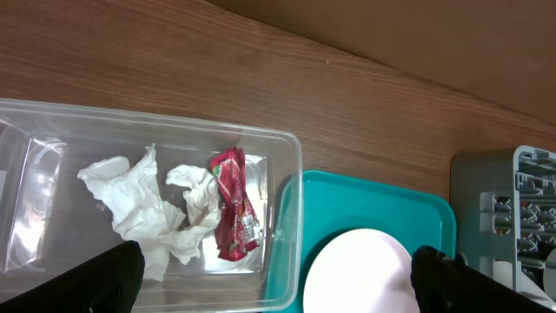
The distance between the camera and the red wrapper near (233,204) comes out to 35.1 centimeters.
The z-distance from the camera to the pale pink plate near (356,274) is 41.4 centimeters.
As far as I can tell, the spot at pixel (173,33) is 40.3 centimeters from the camera.
Seen from the camera, the spot at pixel (66,34) lies at a depth of 36.4 centimeters.
